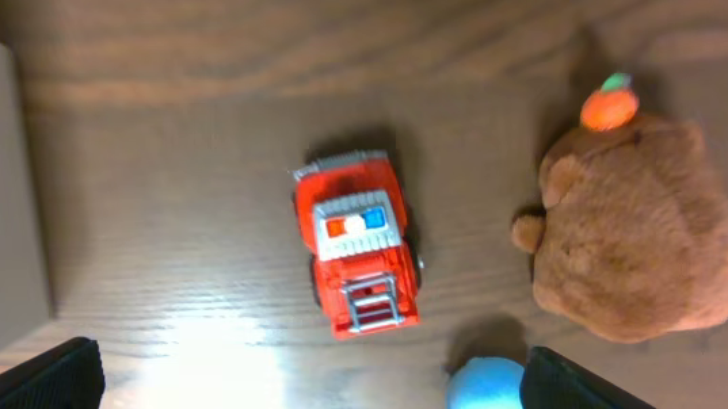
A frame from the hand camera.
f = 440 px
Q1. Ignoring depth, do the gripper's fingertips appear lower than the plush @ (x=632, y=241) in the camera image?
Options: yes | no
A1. yes

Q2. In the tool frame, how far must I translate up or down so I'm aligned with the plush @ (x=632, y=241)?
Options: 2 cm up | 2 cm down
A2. 2 cm down

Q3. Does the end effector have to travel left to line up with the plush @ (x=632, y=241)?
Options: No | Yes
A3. No

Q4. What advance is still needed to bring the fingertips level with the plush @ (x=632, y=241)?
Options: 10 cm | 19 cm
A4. 10 cm

